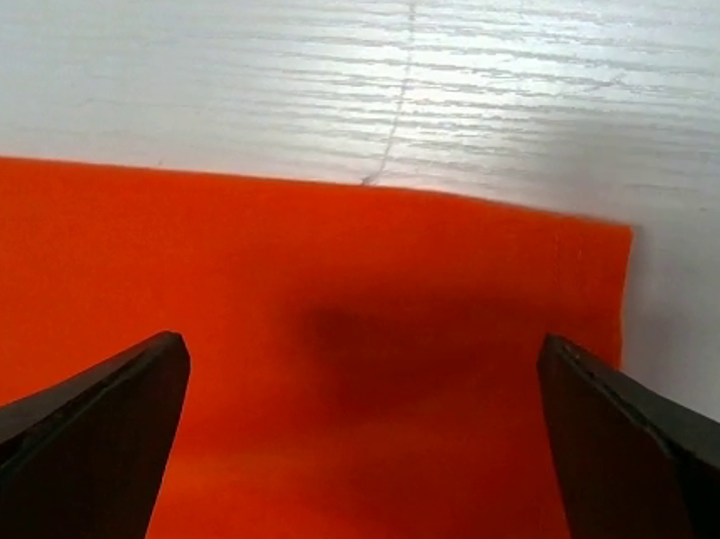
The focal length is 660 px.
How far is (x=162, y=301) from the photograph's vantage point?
20.8 cm

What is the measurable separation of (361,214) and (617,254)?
2.77 inches

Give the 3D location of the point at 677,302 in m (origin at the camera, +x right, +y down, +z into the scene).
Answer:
(0.084, 0.009, 0.170)

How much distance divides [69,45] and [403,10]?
10.7 centimetres

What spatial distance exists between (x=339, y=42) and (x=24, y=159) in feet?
0.375

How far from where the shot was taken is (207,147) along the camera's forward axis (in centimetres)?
20.0

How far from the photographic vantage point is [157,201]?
0.205 meters

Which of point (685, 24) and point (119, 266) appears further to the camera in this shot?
point (119, 266)

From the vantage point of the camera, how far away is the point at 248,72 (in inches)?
7.56

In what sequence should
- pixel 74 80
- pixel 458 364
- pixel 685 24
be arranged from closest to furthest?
1. pixel 685 24
2. pixel 458 364
3. pixel 74 80

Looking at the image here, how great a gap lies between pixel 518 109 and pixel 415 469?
105 millimetres

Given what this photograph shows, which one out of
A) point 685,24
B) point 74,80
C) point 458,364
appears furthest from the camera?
point 74,80

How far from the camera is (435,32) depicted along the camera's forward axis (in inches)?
6.88

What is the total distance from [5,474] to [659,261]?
0.153m

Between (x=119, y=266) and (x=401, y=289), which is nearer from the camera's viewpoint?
(x=401, y=289)

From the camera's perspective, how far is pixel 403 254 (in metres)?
0.183

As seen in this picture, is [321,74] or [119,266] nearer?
[321,74]

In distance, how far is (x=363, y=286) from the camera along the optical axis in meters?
0.188

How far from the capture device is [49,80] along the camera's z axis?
211mm

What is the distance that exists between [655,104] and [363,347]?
0.337 feet

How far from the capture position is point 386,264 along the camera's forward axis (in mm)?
185

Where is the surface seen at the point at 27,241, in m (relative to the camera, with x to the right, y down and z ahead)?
(-0.110, -0.009, 0.221)

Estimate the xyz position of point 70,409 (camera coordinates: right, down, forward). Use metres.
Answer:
(-0.042, 0.021, 0.097)
